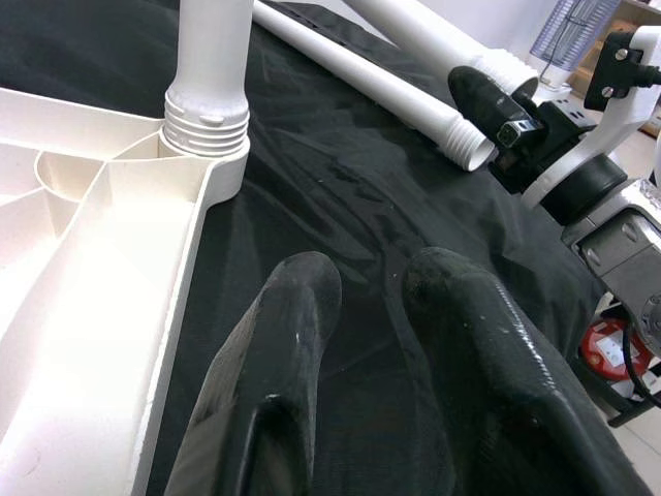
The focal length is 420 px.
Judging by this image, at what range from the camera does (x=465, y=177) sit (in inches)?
16.03

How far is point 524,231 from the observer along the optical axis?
1.202ft

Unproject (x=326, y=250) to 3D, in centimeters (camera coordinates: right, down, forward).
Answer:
(-0.5, 0.3, 27.8)

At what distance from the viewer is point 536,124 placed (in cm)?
26.3

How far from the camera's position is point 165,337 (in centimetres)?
16.4

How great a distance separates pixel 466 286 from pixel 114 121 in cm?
25.7

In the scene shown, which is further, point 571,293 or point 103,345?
point 571,293

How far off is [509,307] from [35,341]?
0.178m

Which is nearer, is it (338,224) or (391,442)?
(391,442)

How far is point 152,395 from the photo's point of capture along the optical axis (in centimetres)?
14.8

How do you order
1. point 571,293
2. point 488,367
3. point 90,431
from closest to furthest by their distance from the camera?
point 488,367, point 90,431, point 571,293

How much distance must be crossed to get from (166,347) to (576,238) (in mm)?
244

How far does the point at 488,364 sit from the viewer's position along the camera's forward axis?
6.0cm

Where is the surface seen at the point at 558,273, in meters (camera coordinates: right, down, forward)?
(0.173, 0.021, 0.324)

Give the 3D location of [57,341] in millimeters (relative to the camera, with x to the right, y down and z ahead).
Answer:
(-118, 41, 179)

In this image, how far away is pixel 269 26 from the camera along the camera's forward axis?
504 mm

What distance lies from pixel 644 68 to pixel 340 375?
22.2cm

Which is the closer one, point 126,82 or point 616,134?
point 616,134

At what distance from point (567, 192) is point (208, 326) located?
0.224m

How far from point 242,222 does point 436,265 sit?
0.206 meters

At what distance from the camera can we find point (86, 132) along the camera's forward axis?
0.843 feet

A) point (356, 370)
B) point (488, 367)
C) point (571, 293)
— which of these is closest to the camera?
point (488, 367)

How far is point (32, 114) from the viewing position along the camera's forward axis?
245 mm
